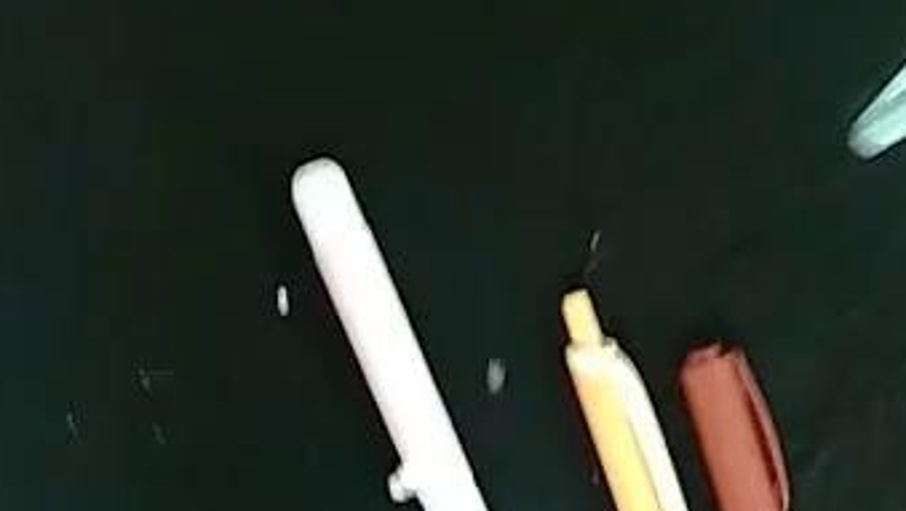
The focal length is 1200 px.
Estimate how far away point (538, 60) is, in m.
0.25
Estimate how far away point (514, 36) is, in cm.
25.3
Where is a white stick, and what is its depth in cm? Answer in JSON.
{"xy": [436, 474], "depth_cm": 25.8}
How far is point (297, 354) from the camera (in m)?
0.26
